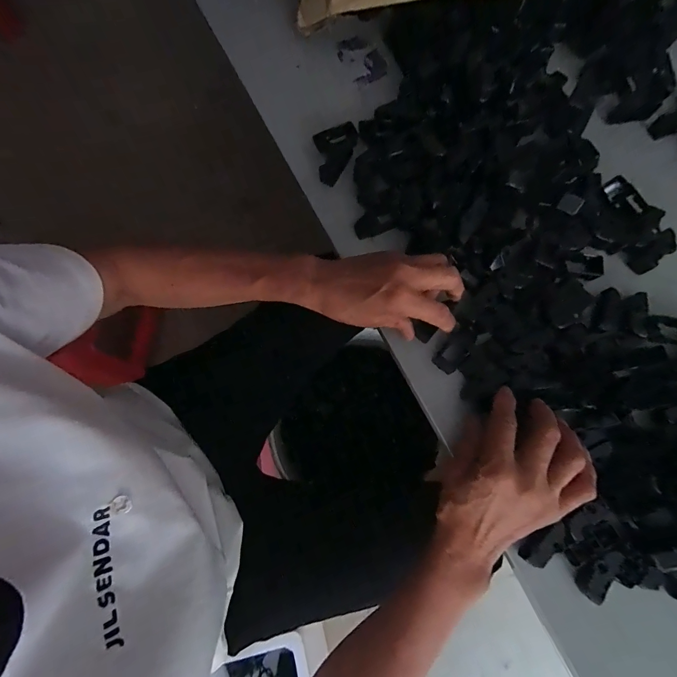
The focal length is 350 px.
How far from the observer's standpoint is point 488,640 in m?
0.80

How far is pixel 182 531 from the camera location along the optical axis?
25.5 cm

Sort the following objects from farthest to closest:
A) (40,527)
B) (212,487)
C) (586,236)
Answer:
(212,487), (586,236), (40,527)

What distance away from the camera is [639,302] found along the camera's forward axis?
0.34 meters

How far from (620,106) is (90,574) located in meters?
0.65

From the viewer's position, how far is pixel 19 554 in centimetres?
16.8

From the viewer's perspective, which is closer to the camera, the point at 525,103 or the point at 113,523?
the point at 113,523

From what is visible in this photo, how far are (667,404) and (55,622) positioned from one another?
46.1 cm

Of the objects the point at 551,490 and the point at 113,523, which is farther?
the point at 551,490

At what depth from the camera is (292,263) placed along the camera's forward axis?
0.32 meters

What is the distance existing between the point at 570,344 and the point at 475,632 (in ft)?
2.79

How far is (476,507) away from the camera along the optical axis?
269mm

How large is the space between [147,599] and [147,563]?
0.063 feet

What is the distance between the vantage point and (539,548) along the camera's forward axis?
0.959ft

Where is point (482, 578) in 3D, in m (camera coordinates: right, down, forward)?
(0.113, 0.188, 0.274)

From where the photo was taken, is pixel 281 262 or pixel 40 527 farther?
pixel 281 262

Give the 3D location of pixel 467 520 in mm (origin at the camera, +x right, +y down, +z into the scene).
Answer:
(100, 142, 272)

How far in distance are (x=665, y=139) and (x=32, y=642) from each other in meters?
0.67

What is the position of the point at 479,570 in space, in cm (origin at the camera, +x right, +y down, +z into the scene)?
(11.1, 18.2, 27.5)

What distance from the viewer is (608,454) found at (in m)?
0.31

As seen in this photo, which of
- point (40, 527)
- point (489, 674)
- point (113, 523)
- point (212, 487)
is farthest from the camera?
point (489, 674)

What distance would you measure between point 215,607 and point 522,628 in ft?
2.77

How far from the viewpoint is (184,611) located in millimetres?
225
